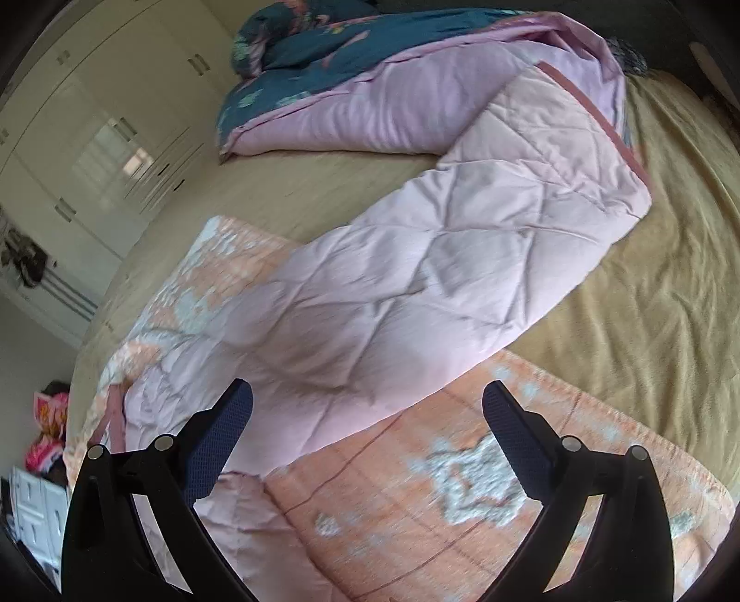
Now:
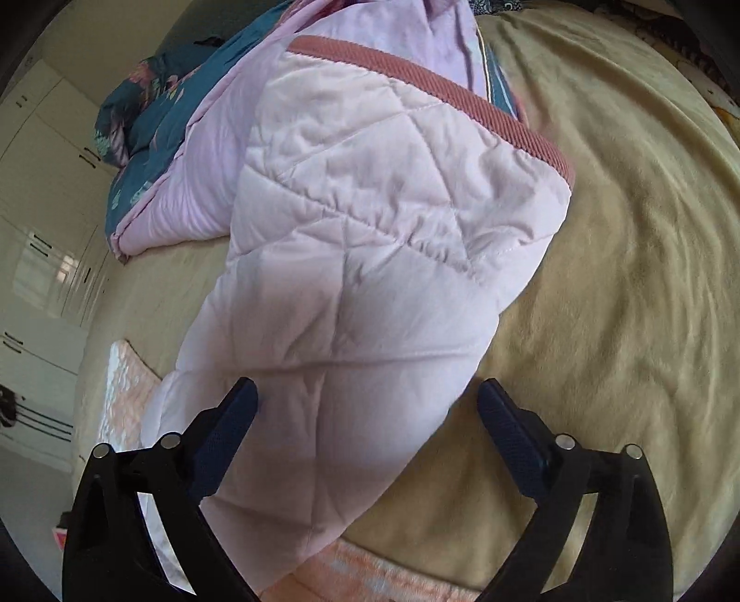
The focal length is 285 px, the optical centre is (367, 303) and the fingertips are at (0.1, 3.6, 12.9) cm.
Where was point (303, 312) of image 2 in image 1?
[521, 201]
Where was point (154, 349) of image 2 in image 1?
[284, 223]
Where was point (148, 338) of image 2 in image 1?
[272, 215]
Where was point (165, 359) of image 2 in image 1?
[305, 229]
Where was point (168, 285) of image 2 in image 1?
[308, 179]
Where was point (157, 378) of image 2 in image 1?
[292, 241]
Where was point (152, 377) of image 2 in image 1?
[283, 240]
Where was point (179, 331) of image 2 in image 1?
[333, 210]
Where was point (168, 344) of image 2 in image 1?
[311, 218]
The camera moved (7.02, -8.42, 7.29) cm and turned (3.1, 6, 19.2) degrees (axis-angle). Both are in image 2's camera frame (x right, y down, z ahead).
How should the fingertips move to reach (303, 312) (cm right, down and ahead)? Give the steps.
Match in image 1: (521, 201)
Lens distortion: too large to triangulate
Depth by eye ~ 10.5 cm
Right of the camera = (x - centre x) * depth / focal length = (303 - 367) * 10.5 / 285 = -2.4 cm
Down from the camera = (y - centre y) * depth / focal length = (312 - 303) * 10.5 / 285 = 0.3 cm
Offset = (right, down, depth) - fingertips = (-2.4, 0.3, 10.5) - (0.1, 3.6, 12.9) = (-2.5, -3.3, -2.4) cm
Would the fingertips close on that exact spot? no
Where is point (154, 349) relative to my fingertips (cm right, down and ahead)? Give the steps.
Match in image 1: (284, 223)
Lens distortion: too large to triangulate
Depth by eye ~ 21.7 cm
Right of the camera ~ -20.8 cm
Down from the camera ~ 4.5 cm
Offset = (right, down, depth) - fingertips = (-20.8, 4.5, 21.7) - (0.1, 3.6, 12.9) = (-20.9, 0.9, 8.8) cm
Would the fingertips close on that exact spot? no
